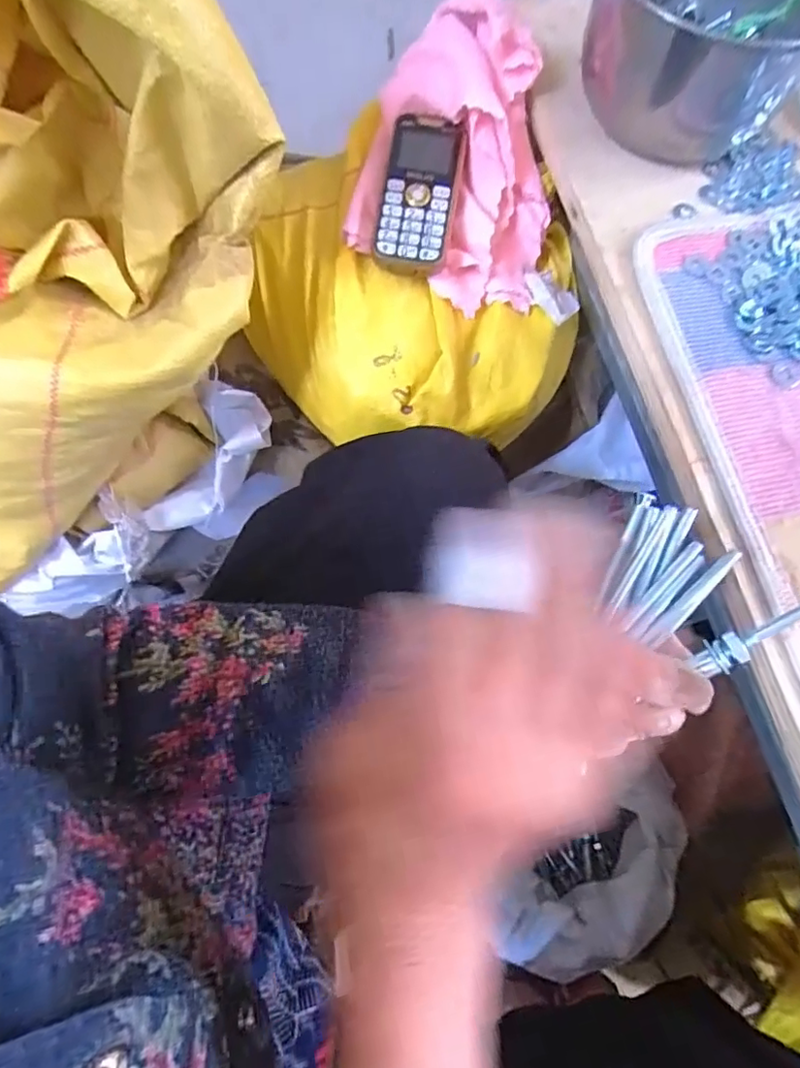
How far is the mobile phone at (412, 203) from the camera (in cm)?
45.3
